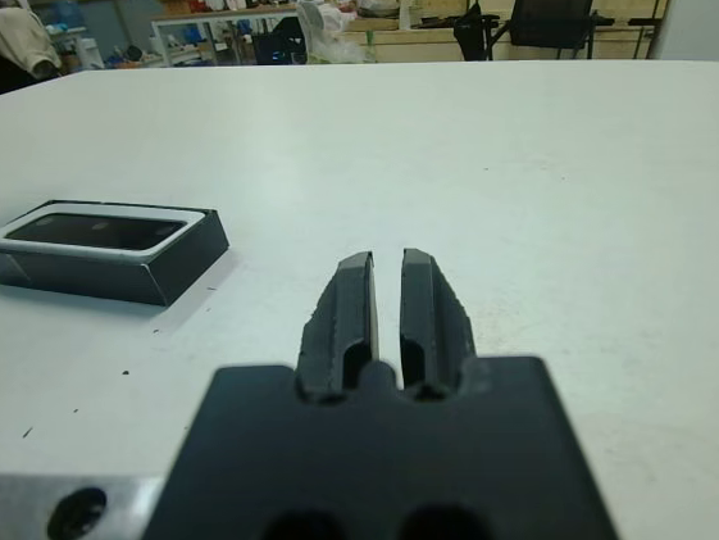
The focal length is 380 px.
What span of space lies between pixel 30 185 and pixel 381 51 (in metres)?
2.491

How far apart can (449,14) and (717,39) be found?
4.789ft

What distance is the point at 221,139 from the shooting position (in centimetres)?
35.8

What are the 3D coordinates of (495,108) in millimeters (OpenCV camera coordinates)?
(134, -160, 369)

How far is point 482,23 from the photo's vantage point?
1.919m

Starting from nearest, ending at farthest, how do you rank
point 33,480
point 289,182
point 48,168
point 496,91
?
point 33,480 → point 289,182 → point 48,168 → point 496,91

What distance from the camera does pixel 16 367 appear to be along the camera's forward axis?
0.147m

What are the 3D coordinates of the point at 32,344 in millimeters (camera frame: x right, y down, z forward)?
(-129, 29, 157)

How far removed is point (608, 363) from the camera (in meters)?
0.120

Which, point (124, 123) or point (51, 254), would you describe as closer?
point (51, 254)

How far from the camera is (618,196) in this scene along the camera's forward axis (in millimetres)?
207

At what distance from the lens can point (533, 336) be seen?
0.435 feet

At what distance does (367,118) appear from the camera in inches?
14.71

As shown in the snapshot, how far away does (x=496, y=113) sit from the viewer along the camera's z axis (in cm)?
35.3

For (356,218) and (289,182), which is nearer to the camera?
(356,218)

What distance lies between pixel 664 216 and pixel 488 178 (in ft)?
0.323

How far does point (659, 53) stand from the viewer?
6.440 feet

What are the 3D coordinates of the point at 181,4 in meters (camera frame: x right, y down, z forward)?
(-1.454, -2.174, 3.239)

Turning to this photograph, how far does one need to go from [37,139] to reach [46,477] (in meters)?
0.439

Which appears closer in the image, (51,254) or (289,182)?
(51,254)

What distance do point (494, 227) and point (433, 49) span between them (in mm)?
2495

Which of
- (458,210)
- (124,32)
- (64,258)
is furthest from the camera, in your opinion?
(124,32)

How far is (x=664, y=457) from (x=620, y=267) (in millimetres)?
88
